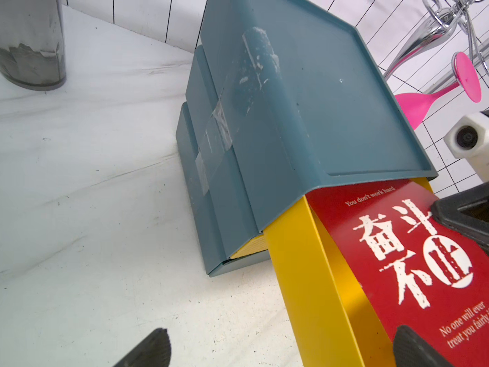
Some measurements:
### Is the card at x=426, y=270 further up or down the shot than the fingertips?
Up.

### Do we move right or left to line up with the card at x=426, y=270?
Right.

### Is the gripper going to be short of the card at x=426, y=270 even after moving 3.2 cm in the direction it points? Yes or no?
Yes.

